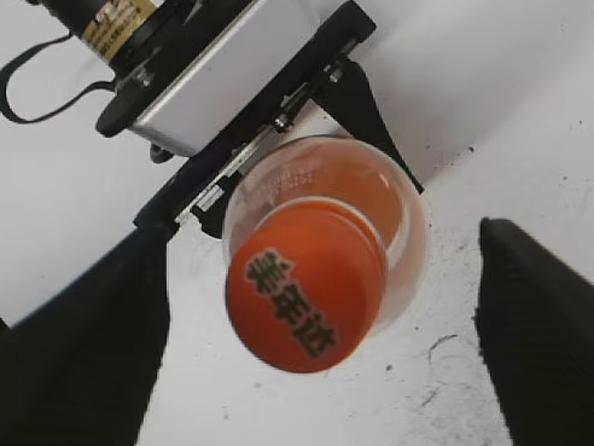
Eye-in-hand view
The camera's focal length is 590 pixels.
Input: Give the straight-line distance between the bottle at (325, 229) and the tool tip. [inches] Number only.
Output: 0.4
